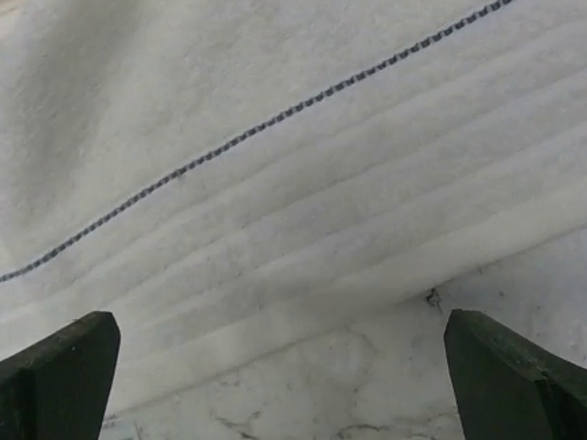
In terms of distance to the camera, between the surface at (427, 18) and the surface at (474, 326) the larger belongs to the surface at (427, 18).
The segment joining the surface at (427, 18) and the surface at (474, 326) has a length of 10 cm.
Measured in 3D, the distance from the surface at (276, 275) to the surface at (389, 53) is 8 cm.
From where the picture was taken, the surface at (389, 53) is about 19 cm away.
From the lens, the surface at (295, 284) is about 21 cm away.
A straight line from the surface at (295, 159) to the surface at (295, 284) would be 4 cm long.
